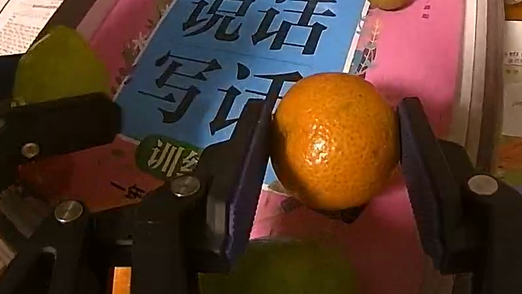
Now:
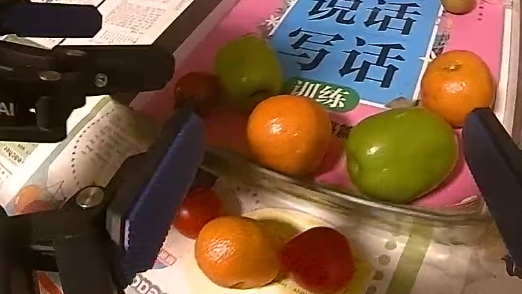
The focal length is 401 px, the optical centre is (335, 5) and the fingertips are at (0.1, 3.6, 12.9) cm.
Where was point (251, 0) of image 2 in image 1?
[122, 9]
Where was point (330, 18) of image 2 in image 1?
[209, 32]
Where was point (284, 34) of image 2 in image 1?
[149, 62]
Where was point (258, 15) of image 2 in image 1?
[126, 34]
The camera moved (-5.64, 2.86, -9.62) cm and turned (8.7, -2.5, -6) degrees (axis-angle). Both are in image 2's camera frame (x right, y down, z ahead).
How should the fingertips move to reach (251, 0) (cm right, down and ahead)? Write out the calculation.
In image 1: (122, 9)
Lens distortion: too large to triangulate
Depth ≈ 32.8 cm
Right of the camera ≈ -7.0 cm
Down from the camera ≈ -0.5 cm
From the fingertips = (right, down, depth) - fingertips = (-7.0, -0.5, 32.8) - (0.1, 3.6, 12.9) = (-7.1, -4.1, 19.9) cm
Between the fingers? no
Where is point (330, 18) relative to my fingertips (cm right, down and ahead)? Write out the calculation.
In image 1: (209, 32)
Lens distortion: small
Without the rotation = (209, 32) rotated by (-8.7, 2.5, 6) degrees = (220, 81)
Parallax in x = 220 - 330 = -110 px
Pixels from centre = 220 - 335 = -115 px
Depth = (focal length · move right - pixels from centre · move ahead) / parallax = (401 · (-5.64) - (-115) · (-9.62)) / (-110) = (-2261.64 - 1106.3) / (-110) = -3367.94 / (-110) = 30.6 cm
Right of the camera = (x - centre x) · depth / focal length = (330 - 335) · 30.6 / 401 = -0.4 cm
Down from the camera = (y - centre y) · depth / focal length = (18 - 5) · 30.6 / 401 = 1.0 cm
From the fingertips = (right, down, depth) - fingertips = (-0.4, 1.0, 30.6) - (0.1, 3.6, 12.9) = (-0.5, -2.6, 17.7) cm
Between the fingers? no
